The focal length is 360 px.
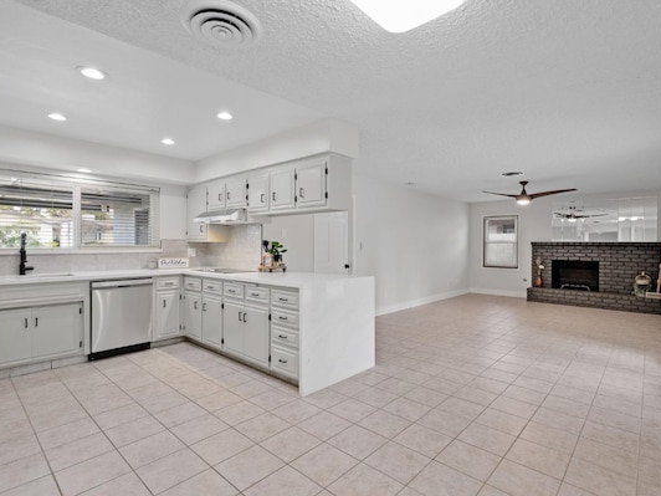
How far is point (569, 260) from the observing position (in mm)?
7963

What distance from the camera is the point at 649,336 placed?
16.1 feet

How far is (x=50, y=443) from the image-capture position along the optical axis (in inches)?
94.3

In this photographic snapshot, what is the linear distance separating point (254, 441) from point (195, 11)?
2512 millimetres

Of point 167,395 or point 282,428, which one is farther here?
point 167,395

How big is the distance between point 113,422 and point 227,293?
1536 millimetres

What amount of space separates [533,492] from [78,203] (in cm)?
527

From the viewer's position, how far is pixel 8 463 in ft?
7.19

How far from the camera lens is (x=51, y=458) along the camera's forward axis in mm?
2230

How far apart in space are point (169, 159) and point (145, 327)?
2.22 m

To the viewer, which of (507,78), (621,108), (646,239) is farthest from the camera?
(646,239)

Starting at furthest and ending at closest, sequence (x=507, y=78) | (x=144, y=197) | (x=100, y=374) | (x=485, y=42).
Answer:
1. (x=144, y=197)
2. (x=100, y=374)
3. (x=507, y=78)
4. (x=485, y=42)

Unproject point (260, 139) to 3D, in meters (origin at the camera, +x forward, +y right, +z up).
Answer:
(4.08, -0.78, 1.22)

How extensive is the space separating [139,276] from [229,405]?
2214 millimetres

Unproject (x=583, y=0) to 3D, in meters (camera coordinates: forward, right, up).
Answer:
(1.63, 1.20, 1.17)

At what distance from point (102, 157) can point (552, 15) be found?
15.2 ft

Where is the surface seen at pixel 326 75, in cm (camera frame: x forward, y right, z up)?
(250, -3, 121)

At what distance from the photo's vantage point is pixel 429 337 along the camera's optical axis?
4.91 metres

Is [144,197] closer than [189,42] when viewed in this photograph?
No

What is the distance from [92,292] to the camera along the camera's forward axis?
400 cm

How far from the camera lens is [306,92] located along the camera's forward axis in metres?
2.80

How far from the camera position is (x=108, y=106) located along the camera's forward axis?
319 centimetres

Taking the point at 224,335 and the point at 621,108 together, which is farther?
the point at 224,335
